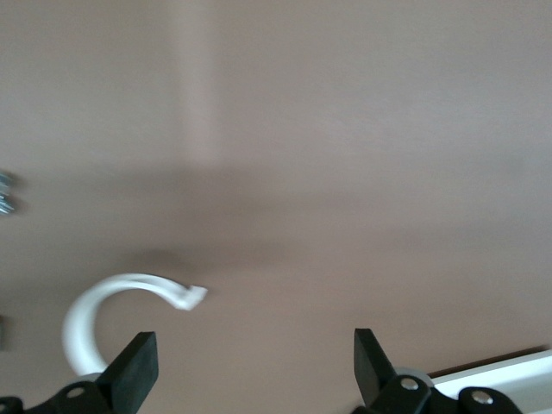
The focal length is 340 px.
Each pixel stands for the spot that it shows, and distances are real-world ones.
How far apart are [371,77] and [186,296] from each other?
0.34 meters

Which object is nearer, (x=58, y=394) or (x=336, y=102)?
(x=58, y=394)

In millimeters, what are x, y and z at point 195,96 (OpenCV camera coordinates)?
(-94, -129, 376)

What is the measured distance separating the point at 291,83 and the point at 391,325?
1.084 feet

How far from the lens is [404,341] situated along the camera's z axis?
445 mm

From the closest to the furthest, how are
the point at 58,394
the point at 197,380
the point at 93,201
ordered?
the point at 58,394 < the point at 93,201 < the point at 197,380

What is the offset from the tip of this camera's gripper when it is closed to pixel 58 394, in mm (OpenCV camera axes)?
(-59, -5, -60)

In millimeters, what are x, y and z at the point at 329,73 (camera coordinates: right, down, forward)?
(57, -154, 374)

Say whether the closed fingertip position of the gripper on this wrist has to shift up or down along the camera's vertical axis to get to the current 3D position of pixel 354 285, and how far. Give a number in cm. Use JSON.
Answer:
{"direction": "down", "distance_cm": 3.4}

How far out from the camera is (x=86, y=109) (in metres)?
0.38

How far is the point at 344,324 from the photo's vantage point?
0.44 metres

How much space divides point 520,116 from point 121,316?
54.7 centimetres

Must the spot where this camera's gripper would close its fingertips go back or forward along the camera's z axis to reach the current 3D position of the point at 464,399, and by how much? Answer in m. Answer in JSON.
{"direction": "back", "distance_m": 0.069}

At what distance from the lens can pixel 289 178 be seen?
1.303 ft

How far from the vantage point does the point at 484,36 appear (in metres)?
0.37

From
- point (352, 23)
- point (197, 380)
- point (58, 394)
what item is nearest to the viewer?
point (58, 394)

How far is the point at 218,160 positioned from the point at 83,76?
0.572ft

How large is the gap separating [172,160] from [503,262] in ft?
1.42

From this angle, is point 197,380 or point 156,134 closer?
point 156,134

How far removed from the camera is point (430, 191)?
40.5 centimetres

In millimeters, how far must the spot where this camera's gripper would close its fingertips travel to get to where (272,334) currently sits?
291

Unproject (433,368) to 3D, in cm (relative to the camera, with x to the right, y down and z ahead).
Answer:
(21.2, 21.7, 45.4)

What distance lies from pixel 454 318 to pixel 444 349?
0.154 feet

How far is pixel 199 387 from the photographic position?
45.0cm

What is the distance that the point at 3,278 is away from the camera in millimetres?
412

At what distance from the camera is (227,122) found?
38.2cm

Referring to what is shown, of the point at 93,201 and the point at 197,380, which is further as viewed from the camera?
the point at 197,380
